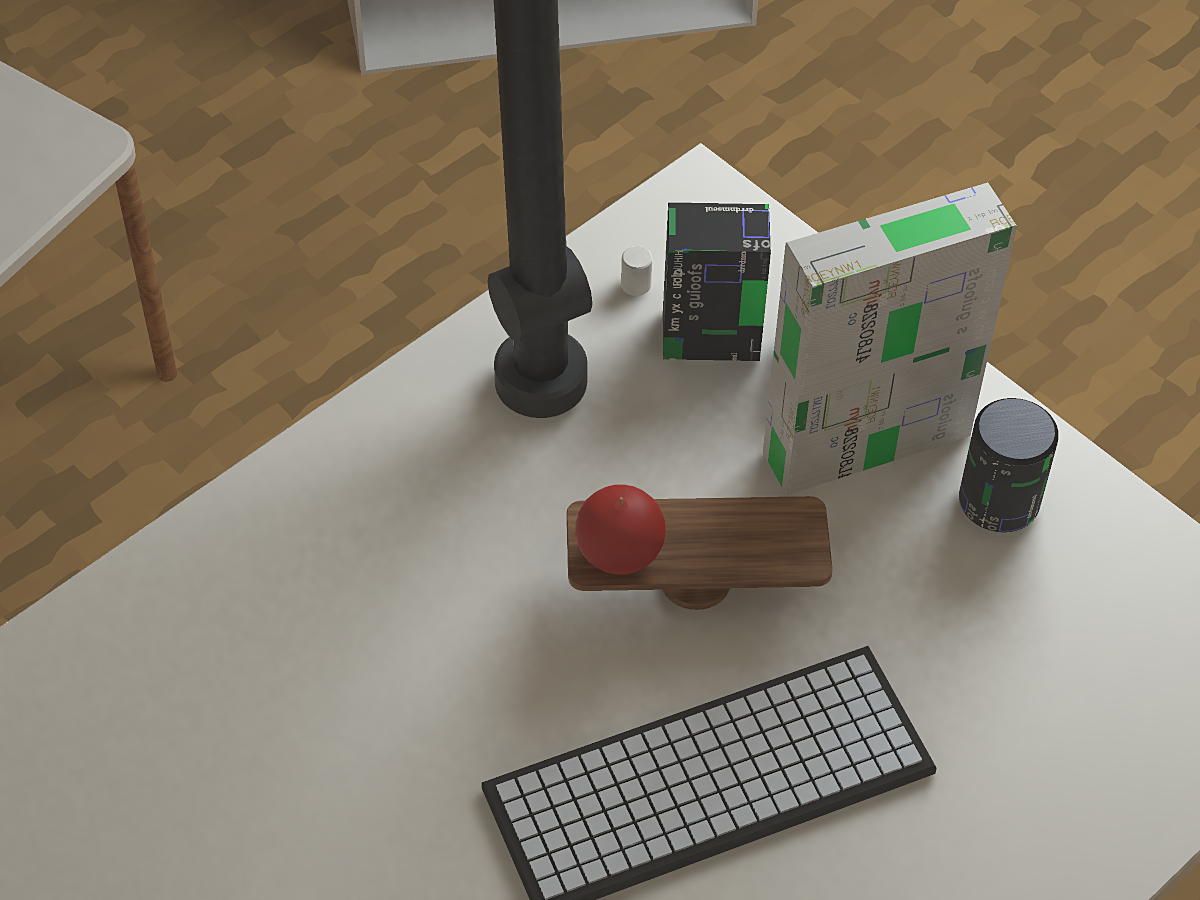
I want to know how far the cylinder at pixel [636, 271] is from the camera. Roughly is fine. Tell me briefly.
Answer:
About 2.3 metres from the camera.
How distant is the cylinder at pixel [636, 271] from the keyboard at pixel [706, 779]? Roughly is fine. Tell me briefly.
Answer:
Estimated: 0.5 metres.
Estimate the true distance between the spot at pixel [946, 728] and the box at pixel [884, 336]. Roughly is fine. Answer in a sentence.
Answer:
I get 0.3 metres.
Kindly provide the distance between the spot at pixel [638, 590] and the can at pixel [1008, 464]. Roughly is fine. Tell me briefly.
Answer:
About 0.3 metres apart.
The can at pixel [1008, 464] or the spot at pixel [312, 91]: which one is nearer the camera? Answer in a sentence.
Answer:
The can at pixel [1008, 464] is nearer the lens.
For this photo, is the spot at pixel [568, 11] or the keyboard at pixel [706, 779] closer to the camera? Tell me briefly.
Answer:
The keyboard at pixel [706, 779], it seems.
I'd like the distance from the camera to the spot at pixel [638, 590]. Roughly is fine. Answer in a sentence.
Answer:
Its depth is about 2.2 metres.
